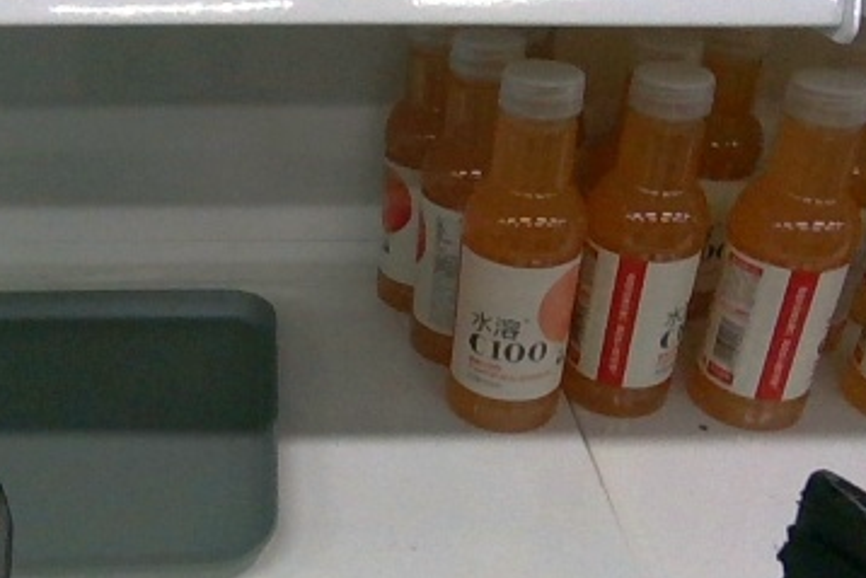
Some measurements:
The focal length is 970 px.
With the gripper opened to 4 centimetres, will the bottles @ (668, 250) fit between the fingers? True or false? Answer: False.
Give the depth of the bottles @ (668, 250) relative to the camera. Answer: Roughly 0.50 metres.
